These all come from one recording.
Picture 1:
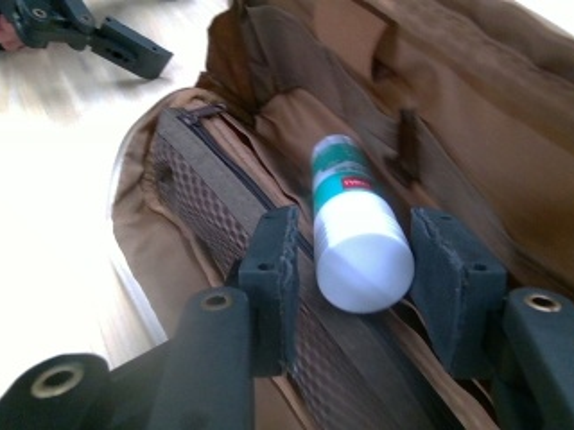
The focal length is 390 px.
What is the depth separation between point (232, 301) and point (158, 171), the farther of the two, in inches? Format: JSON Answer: {"result_in": 4.4}
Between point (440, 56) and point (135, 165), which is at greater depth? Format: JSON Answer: {"result": "point (135, 165)"}
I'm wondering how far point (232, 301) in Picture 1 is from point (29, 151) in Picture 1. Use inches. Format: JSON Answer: {"result_in": 8.7}
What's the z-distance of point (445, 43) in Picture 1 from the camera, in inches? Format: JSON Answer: {"result_in": 3.4}
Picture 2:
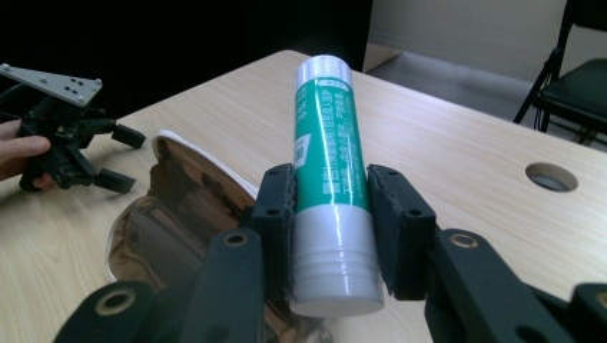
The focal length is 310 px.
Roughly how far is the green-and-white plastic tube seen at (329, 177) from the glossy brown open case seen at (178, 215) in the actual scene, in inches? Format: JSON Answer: {"result_in": 9.5}
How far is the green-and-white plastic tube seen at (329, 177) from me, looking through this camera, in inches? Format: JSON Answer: {"result_in": 3.7}
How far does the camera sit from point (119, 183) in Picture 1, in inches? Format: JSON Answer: {"result_in": 7.2}
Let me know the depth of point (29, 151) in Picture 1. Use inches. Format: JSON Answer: {"result_in": 9.2}
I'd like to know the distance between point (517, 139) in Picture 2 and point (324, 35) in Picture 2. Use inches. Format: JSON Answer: {"result_in": 40.4}
